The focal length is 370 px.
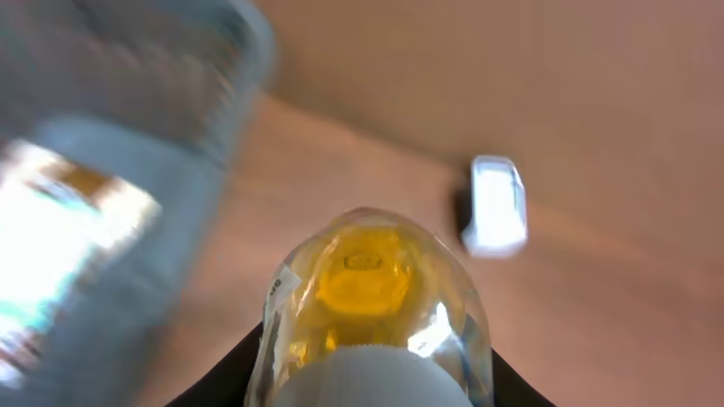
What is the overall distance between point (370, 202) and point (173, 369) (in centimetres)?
35.1

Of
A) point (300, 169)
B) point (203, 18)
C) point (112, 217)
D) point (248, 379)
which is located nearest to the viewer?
point (248, 379)

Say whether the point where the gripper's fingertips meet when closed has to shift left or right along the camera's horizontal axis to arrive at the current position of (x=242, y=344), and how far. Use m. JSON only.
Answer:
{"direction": "left", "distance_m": 0.023}

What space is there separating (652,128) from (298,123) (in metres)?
0.535

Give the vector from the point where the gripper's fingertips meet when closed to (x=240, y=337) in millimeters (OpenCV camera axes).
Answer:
(-154, 135, 368)

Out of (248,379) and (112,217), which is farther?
(112,217)

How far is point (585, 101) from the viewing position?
0.507 m

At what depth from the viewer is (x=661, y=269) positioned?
740mm

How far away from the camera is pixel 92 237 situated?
411 millimetres

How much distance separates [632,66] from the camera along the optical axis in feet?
1.472

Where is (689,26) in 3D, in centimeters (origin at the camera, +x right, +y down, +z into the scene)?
(35.6, -19.4, 39.7)

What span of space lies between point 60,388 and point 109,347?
5.1cm

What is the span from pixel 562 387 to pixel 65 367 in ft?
2.162

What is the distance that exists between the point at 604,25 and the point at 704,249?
0.616 metres

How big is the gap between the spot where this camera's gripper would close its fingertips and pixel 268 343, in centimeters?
2.5

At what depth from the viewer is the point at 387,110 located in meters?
0.611

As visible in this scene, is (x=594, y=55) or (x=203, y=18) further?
(x=594, y=55)

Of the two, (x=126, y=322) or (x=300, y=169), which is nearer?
(x=126, y=322)

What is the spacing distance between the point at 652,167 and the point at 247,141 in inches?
25.59

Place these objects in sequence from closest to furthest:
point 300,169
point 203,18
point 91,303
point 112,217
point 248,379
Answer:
point 248,379 < point 203,18 < point 91,303 < point 112,217 < point 300,169

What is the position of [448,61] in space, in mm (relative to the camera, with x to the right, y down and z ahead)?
(118, -196, 504)

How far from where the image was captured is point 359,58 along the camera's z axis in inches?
21.06

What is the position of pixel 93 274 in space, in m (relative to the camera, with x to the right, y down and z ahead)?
(-0.307, 0.080, 0.415)

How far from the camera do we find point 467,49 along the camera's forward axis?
1.581 ft

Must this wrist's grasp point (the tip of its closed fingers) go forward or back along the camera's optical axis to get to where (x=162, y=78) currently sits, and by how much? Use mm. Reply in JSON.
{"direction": "forward", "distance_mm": 308}

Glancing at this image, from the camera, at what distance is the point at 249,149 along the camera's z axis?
57.5 centimetres

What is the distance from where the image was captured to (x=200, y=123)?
45.5cm
